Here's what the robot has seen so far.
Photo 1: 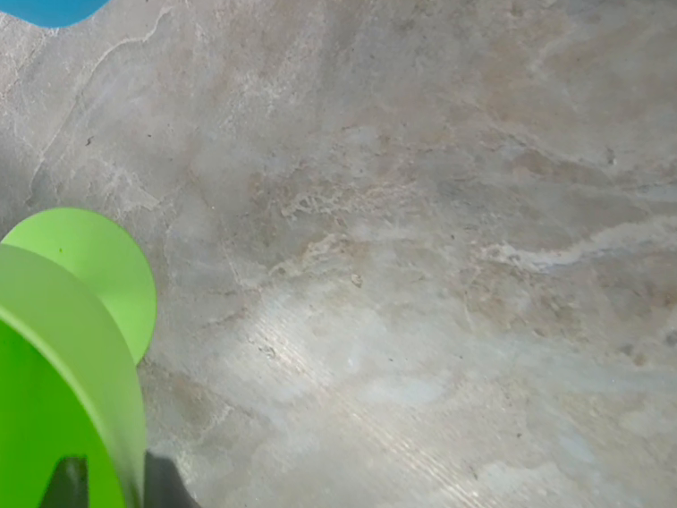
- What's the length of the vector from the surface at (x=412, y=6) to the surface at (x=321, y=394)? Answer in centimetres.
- about 18.2 cm
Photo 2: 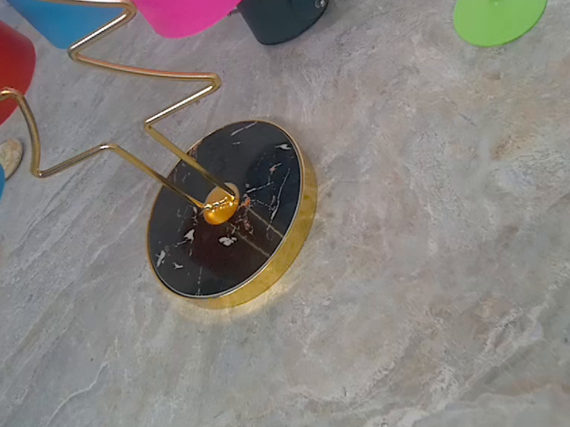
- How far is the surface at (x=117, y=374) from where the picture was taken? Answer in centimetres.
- about 43.7 cm
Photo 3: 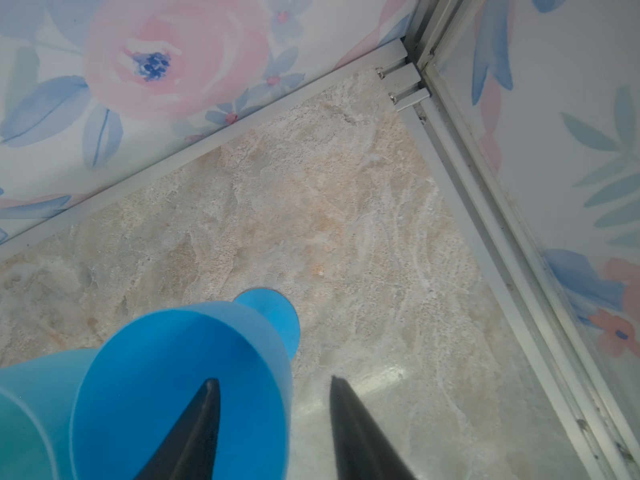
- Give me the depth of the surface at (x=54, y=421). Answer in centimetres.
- about 9.0 cm
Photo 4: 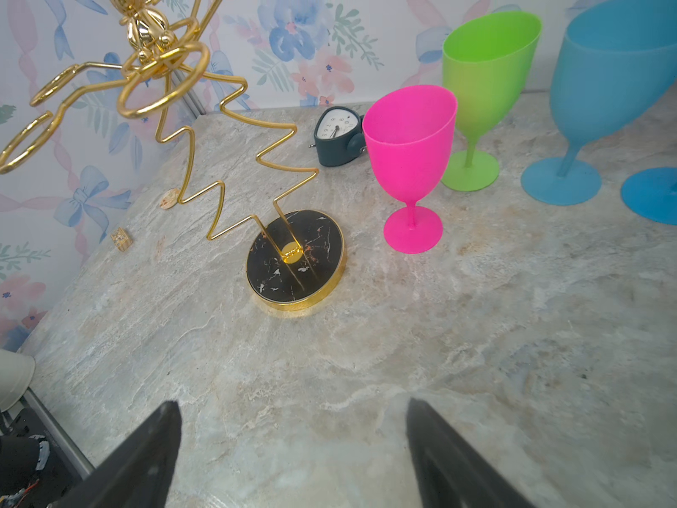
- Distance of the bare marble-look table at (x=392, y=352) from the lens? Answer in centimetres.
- about 33.6 cm
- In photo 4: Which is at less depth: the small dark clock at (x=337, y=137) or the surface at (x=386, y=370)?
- the surface at (x=386, y=370)
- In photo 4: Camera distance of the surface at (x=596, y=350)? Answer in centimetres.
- about 30.4 cm
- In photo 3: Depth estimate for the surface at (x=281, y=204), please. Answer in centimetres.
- about 26.5 cm
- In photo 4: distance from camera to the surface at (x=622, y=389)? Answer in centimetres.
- about 28.6 cm
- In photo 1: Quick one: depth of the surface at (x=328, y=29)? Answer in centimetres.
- about 31.1 cm
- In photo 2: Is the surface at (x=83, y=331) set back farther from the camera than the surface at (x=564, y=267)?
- yes
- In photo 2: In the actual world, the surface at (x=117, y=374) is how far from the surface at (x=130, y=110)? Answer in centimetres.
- about 27.6 cm
